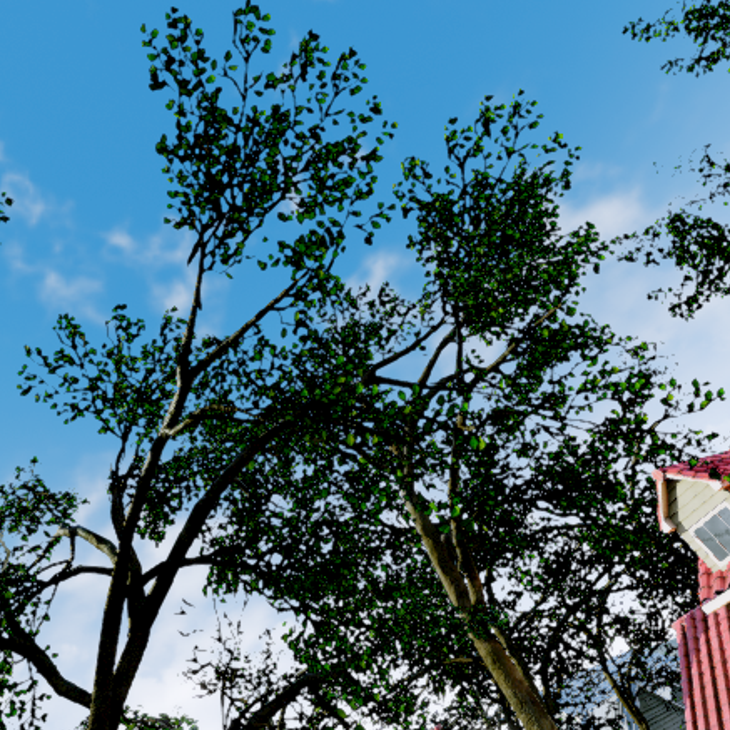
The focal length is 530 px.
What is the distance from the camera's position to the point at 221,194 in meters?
6.05

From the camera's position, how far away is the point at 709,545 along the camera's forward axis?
16984 millimetres

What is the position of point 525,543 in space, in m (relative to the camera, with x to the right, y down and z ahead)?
(2.76, 3.09, 10.36)

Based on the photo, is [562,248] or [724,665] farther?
[724,665]

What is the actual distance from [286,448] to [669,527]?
15282 mm

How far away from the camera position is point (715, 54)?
26.3m

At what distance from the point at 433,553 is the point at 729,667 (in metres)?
9.99

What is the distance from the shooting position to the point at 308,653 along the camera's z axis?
808 centimetres

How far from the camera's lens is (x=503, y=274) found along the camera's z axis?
9291 mm

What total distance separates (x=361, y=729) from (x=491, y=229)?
15594 mm

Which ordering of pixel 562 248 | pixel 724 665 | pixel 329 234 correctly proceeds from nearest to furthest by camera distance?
pixel 329 234, pixel 562 248, pixel 724 665

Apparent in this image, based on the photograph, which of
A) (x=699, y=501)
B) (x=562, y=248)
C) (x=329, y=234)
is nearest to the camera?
(x=329, y=234)

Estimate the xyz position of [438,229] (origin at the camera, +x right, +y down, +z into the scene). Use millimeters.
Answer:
(2378, -4744, 18209)

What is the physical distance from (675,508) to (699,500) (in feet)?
2.62

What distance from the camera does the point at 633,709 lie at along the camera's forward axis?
1643 inches

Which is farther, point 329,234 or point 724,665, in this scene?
point 724,665

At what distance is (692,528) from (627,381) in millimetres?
4586

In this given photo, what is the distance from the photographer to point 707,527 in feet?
55.6

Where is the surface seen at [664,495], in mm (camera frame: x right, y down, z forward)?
(8753, 3698, 17649)

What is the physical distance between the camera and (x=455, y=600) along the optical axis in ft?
76.9

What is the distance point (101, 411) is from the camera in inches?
318

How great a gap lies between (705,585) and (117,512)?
1628 cm
